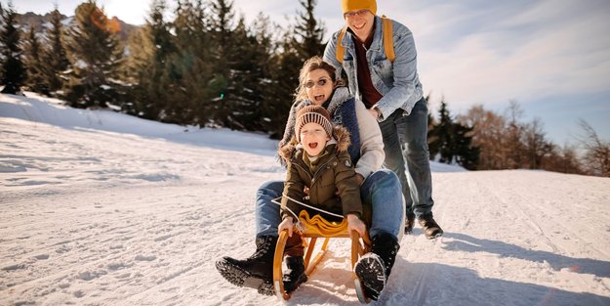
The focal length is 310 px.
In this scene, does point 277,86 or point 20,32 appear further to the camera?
point 20,32

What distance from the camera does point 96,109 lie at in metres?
18.8

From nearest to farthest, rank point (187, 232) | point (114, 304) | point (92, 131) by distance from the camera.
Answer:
point (114, 304) < point (187, 232) < point (92, 131)

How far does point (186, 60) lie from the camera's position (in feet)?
60.4

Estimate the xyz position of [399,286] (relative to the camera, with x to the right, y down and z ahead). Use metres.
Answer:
(0.52, 0.73, 1.71)

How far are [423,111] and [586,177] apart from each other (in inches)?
278

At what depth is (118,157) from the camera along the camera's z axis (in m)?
6.75

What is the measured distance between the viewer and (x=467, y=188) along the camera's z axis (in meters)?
5.66

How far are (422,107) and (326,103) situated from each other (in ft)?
3.72

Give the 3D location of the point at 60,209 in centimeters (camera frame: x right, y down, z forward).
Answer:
(-242, 56, 309)

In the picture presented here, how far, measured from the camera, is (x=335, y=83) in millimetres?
2283

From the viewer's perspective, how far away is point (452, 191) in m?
5.32

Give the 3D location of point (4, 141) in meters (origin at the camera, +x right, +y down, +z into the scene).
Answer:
(-6.14, -0.24, 6.38)

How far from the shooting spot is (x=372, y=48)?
2.70 metres

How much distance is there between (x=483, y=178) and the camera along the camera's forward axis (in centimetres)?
761

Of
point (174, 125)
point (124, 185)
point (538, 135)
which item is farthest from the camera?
point (538, 135)

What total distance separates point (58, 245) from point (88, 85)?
20.5 meters

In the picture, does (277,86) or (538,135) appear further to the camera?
(538,135)

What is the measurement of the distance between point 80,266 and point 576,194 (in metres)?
5.96

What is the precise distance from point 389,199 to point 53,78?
28.2 metres

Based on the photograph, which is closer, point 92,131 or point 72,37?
point 92,131

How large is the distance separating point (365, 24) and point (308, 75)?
815mm

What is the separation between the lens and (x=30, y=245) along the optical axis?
2.16 meters
